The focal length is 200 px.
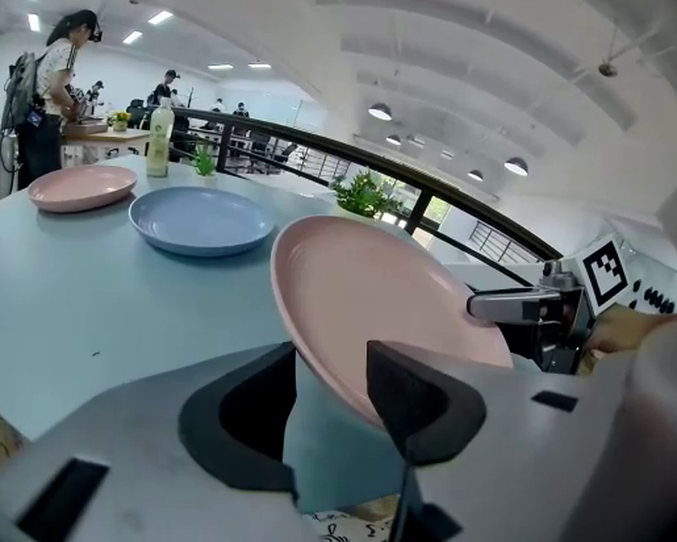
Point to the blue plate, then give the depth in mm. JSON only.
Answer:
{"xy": [201, 221], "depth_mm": 305}

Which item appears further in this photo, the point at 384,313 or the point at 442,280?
the point at 442,280

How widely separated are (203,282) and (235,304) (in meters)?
0.053

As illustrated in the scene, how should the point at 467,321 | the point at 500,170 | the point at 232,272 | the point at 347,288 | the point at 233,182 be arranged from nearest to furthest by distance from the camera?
the point at 347,288
the point at 467,321
the point at 232,272
the point at 233,182
the point at 500,170

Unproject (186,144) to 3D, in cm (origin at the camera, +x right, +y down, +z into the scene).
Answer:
(-221.8, -178.9, 205.4)

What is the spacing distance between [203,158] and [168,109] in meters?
0.190

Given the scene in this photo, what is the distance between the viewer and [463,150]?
4819 millimetres

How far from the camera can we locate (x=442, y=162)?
5.647m

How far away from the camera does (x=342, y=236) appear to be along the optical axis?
0.190 m

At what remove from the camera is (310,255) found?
15.6cm

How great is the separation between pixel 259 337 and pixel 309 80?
4.917 meters

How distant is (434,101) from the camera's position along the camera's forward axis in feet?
11.651

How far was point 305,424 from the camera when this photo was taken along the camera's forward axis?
13.6 centimetres

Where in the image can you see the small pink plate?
(83, 187)

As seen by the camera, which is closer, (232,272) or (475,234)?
(232,272)

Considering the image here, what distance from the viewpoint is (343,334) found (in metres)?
0.137

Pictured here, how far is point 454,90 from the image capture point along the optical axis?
290.9 cm

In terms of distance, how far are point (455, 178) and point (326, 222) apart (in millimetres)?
7625

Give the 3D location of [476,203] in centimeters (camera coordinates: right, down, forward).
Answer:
(65.9, -30.2, 80.5)
